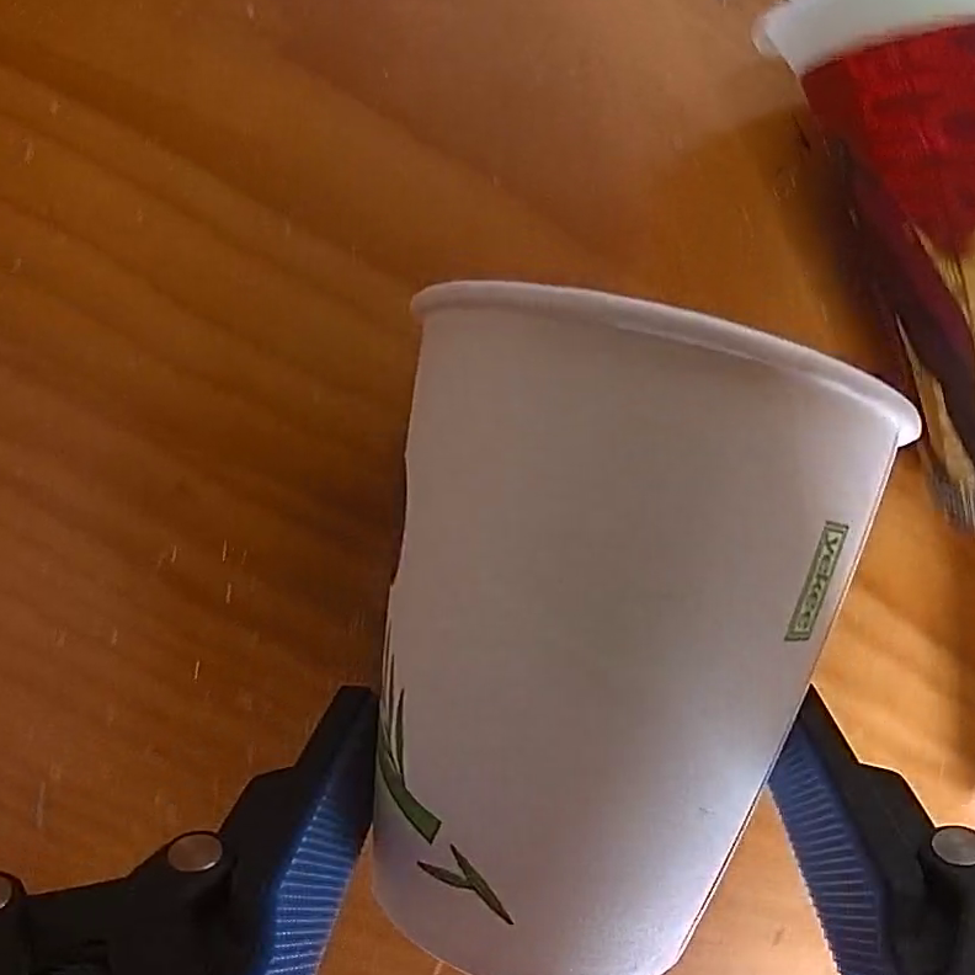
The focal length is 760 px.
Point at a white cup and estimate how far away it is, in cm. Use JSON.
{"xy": [606, 645], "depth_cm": 7.7}
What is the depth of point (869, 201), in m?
0.13
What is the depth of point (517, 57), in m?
0.14
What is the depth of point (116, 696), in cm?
11.5
